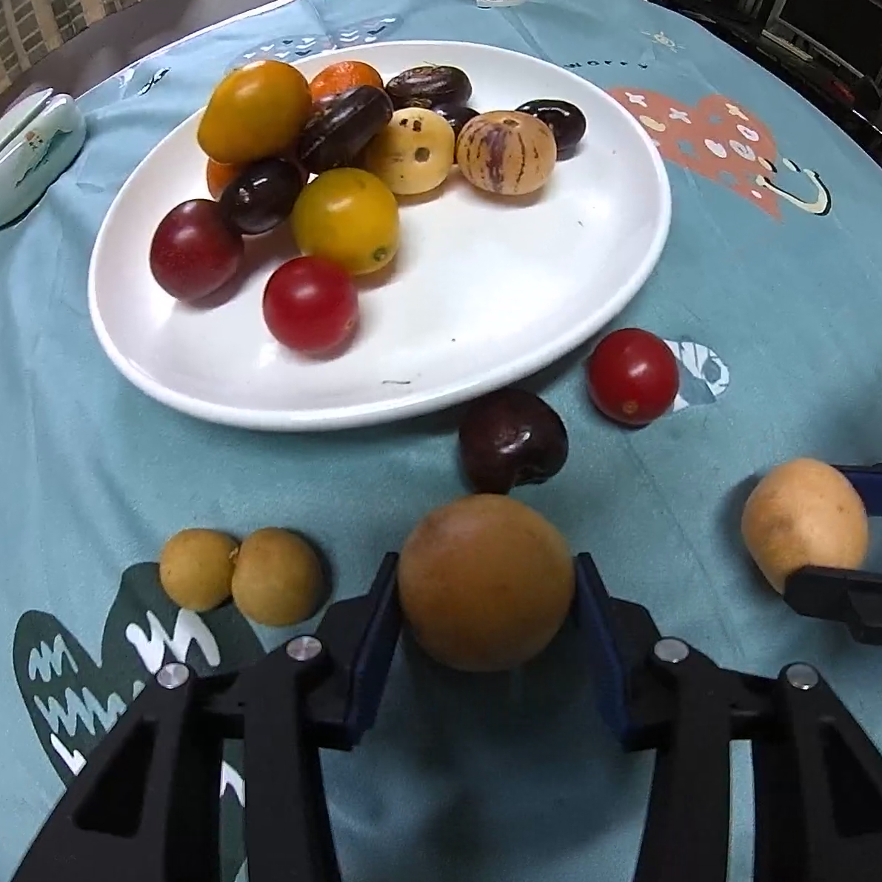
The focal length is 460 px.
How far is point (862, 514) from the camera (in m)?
0.100
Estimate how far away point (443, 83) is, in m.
0.176
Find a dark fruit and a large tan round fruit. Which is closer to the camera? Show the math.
Dark fruit: at (512, 436), depth ≈ 12.3 cm
Large tan round fruit: at (487, 580), depth ≈ 9.7 cm
Comparison: 9.7 < 12.3
Answer: large tan round fruit
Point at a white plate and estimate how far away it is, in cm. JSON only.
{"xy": [495, 286], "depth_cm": 15.9}
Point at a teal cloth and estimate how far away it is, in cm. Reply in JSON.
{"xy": [487, 811], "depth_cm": 10.3}
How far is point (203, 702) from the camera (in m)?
0.062
